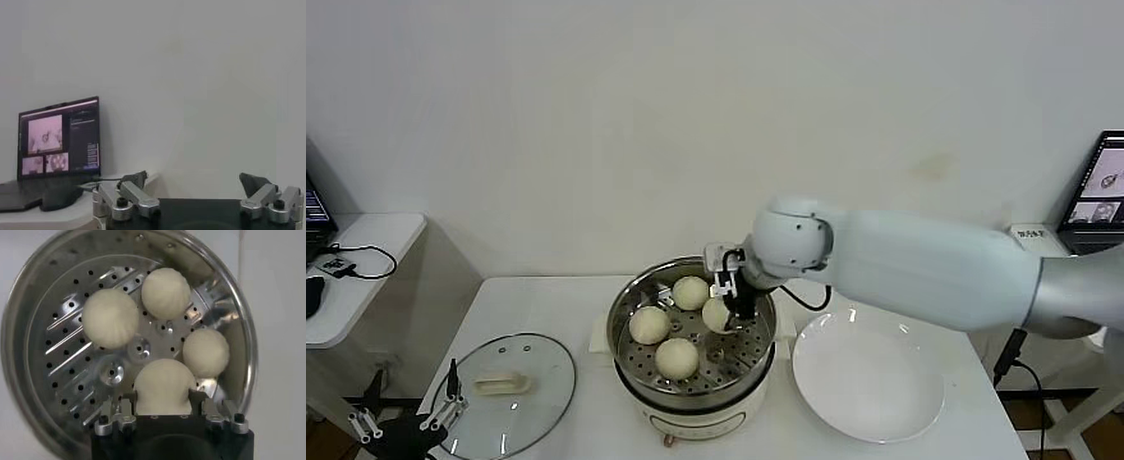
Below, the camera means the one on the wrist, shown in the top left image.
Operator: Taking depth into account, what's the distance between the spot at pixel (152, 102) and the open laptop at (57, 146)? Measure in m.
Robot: Estimated: 0.345 metres.
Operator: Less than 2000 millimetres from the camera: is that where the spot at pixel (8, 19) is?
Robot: yes
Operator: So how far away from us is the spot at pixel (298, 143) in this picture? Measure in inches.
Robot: Estimated at 21.7 inches.
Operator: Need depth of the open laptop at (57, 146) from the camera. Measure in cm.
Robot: That's 80.8 centimetres.
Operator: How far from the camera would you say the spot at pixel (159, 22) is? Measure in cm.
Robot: Maybe 73.2 centimetres.
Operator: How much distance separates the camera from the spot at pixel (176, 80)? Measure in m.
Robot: It's 0.695 metres away.
